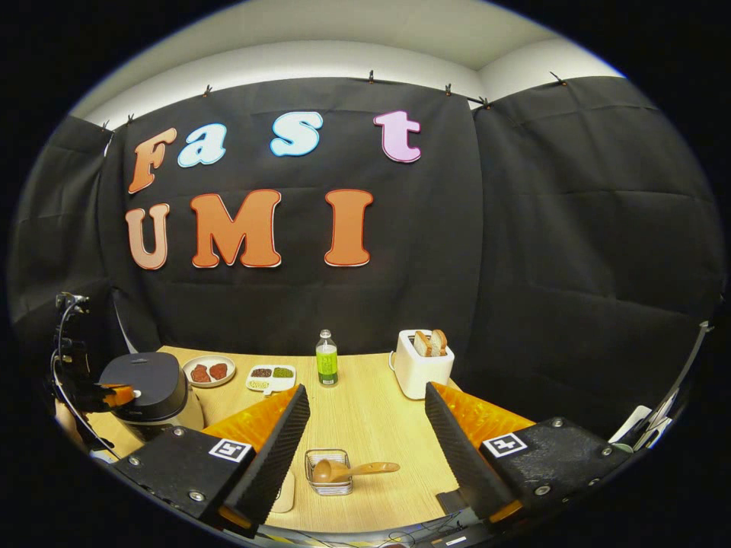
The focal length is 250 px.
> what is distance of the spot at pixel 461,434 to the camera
About 7.7 cm.
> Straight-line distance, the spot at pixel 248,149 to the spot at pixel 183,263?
Just about 55.8 cm.
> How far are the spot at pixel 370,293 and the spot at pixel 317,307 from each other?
Around 20.2 cm, point to point.
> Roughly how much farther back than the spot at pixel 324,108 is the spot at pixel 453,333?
Depth difference is 23.5 cm.
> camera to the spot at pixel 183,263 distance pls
Depth: 76.1 cm.
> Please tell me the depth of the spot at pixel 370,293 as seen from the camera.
The spot at pixel 370,293 sits about 88.5 cm away.
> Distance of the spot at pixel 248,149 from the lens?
Maybe 71.9 cm.
